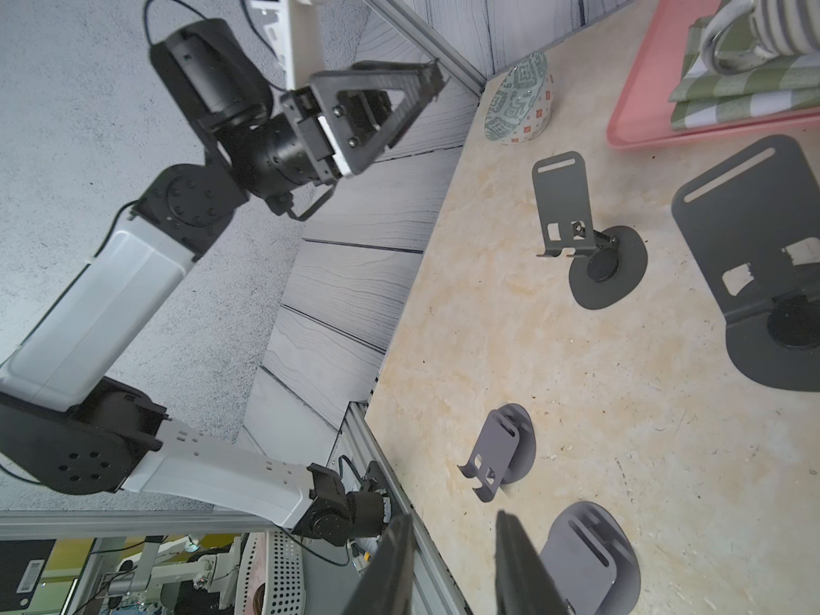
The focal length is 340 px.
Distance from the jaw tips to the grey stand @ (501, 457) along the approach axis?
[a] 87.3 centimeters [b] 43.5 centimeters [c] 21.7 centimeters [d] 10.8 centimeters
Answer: c
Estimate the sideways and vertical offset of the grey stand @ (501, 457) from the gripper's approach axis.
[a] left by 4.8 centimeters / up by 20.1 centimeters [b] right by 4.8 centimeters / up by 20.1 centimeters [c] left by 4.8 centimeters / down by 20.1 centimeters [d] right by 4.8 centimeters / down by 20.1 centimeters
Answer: d
